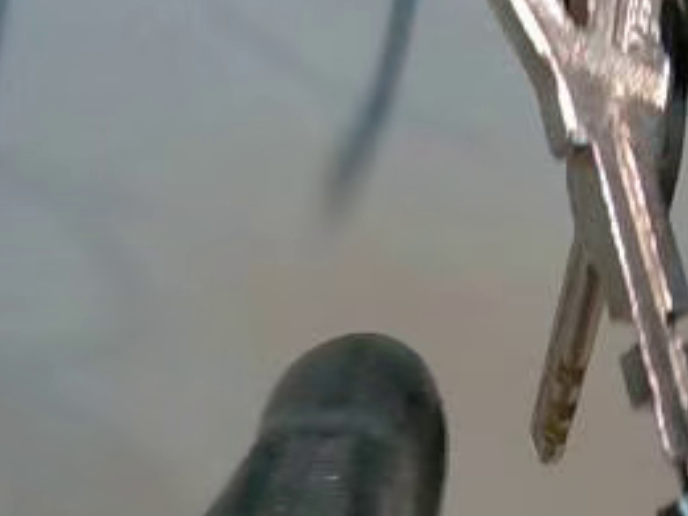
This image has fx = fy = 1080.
Query: depth check: the point at (x=96, y=451) beyond the point at (x=609, y=215)?
A: Yes
B: No
Result: A
Query: Range to the point at (x=215, y=292)?
A: 166mm
B: 110mm
Result: A
Query: Checking: how far is the point at (x=572, y=152) from the point at (x=347, y=493)?
A: 17mm
B: 58mm
C: 31mm
D: 9mm
Result: C
Query: Estimate the distance between the camera and the point at (x=580, y=46).
A: 169mm
B: 84mm
Result: B
Query: Range to the point at (x=308, y=202)?
A: 824mm
B: 170mm
C: 77mm
D: 375mm
Result: B
Query: What is the depth value of the point at (x=347, y=493)?
A: 73mm
B: 104mm
Result: A
Query: What depth does the camera see the point at (x=572, y=152) at?
A: 54mm
B: 122mm
C: 81mm
D: 36mm
Result: C
